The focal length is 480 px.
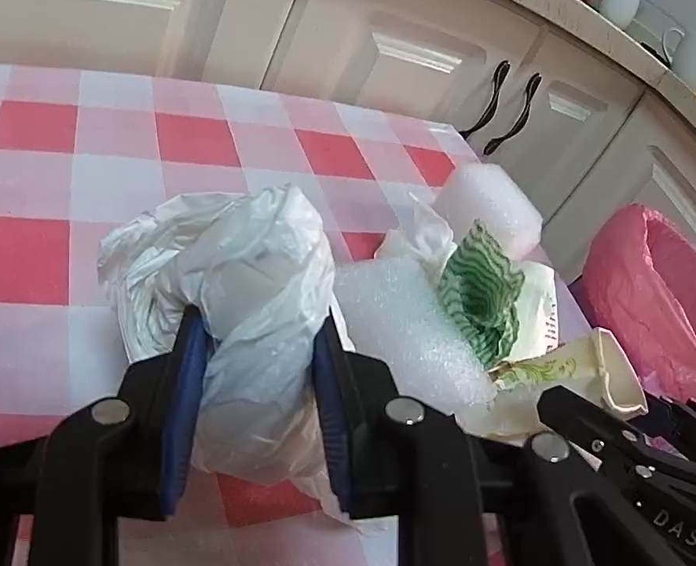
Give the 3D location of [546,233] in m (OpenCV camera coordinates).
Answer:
(0.365, -0.078, 0.833)

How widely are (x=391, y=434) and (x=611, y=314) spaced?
37.9cm

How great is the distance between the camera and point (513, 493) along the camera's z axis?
0.077m

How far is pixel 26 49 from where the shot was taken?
0.946 feet

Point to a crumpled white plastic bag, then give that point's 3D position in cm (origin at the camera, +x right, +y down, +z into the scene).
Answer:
(238, 283), at (-2.3, 0.0, 10.2)

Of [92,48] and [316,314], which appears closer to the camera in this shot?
[316,314]

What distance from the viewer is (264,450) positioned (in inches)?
4.62

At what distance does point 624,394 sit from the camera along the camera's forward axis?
8.65 inches

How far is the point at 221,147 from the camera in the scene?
0.322 meters

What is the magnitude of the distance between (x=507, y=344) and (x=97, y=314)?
0.678ft

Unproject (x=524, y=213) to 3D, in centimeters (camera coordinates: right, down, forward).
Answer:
(12.6, -4.5, 32.6)

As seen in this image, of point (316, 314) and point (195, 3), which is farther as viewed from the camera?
point (195, 3)

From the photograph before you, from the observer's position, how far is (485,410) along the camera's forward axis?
0.214 m

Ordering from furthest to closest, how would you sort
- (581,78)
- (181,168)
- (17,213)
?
(581,78)
(181,168)
(17,213)

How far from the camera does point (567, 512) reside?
0.207 ft

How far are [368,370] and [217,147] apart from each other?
26.6 centimetres

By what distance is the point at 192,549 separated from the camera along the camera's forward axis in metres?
0.167

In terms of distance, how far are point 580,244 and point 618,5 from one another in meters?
0.458
